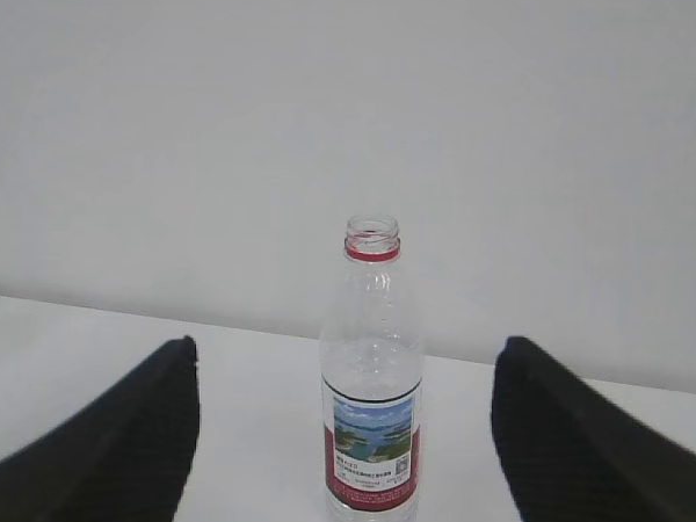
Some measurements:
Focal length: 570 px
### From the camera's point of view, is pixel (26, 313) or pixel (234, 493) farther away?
pixel (26, 313)

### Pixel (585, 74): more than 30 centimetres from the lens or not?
yes

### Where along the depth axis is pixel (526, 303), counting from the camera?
~54.7 centimetres

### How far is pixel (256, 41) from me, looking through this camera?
~48.7 centimetres

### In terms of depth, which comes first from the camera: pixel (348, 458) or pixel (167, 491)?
pixel (167, 491)

